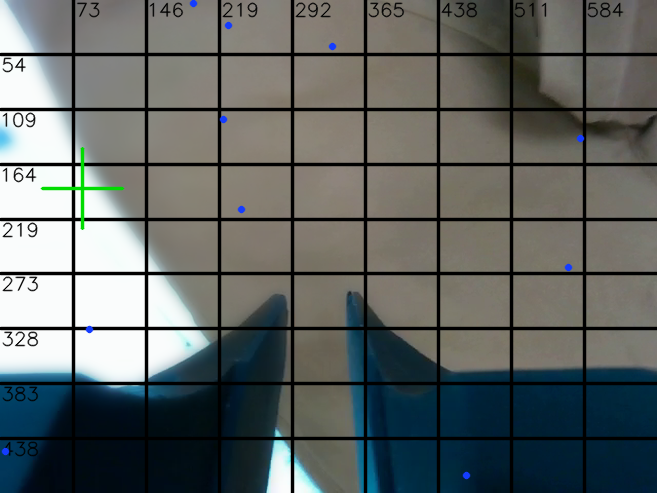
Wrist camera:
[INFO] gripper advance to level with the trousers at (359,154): 0.11m
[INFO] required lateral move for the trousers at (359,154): right
